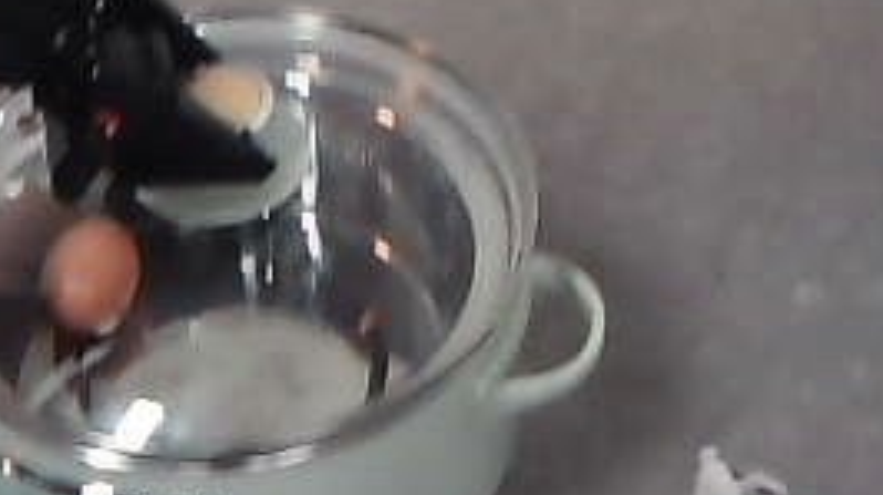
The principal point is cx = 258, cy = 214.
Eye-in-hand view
Question: Output the position of the brown egg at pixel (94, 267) relative to the camera: x, y, z in meters, axes x right, y down, z forward.
Answer: (-0.070, 0.022, 0.638)

